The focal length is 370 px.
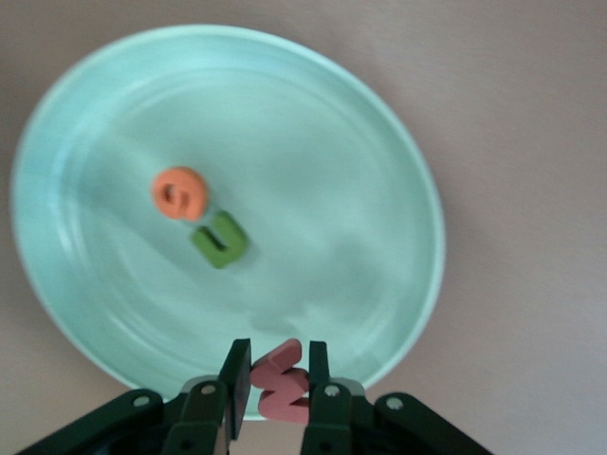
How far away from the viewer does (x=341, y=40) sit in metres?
0.158

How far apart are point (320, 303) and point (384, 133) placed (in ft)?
0.316

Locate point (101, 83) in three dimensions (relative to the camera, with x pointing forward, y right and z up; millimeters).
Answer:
(150, -85, 60)

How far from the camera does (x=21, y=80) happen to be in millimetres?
173

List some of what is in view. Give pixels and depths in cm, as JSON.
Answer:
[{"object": "green plate", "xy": [332, 142], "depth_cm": 16.8}]

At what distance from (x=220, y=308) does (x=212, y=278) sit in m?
0.019

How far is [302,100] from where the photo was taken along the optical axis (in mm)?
160

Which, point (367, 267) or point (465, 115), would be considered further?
point (367, 267)

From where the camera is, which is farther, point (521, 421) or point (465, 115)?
point (521, 421)

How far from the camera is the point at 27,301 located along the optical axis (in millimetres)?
219

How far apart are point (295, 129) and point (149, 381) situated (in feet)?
0.527

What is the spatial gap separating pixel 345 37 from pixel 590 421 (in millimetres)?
261

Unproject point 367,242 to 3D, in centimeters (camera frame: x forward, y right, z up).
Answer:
(18.4, 3.1, -0.7)

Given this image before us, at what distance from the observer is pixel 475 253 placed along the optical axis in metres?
0.189

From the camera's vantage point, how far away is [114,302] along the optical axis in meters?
0.201

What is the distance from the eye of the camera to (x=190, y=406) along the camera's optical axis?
4.31 inches

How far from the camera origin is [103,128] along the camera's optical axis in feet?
0.544
